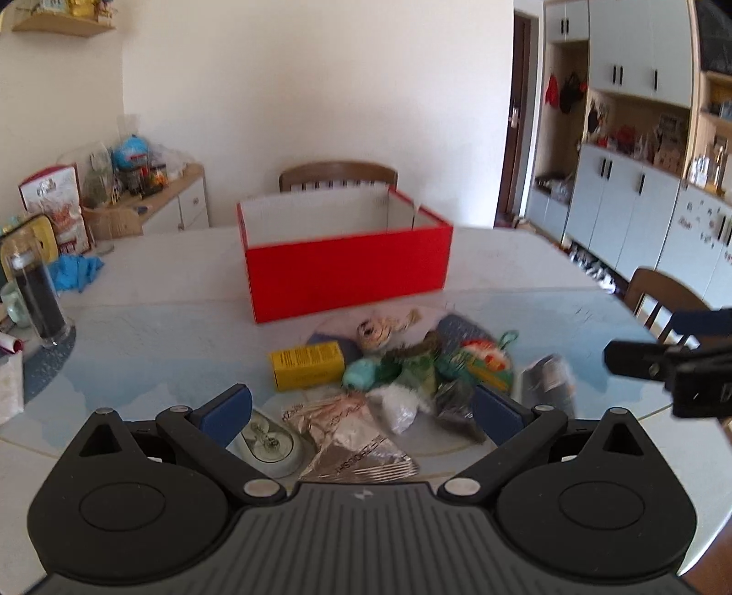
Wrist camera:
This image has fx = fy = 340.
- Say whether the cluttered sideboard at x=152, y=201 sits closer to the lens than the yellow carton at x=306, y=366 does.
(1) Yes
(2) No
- (2)
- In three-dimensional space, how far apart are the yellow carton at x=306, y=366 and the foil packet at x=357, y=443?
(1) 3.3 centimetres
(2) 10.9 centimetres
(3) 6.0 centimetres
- (2)
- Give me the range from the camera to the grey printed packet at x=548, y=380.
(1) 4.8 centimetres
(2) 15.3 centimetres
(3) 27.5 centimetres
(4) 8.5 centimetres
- (3)
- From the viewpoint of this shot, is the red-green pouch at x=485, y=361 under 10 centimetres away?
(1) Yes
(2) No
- (2)
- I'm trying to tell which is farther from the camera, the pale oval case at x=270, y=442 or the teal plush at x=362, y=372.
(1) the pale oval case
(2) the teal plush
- (2)
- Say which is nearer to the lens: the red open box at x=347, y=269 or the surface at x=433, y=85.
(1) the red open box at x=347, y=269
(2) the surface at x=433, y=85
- (1)
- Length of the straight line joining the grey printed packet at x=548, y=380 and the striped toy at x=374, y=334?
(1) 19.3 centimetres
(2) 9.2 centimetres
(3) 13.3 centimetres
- (1)
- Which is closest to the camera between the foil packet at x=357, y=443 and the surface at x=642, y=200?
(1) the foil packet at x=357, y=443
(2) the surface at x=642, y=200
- (1)
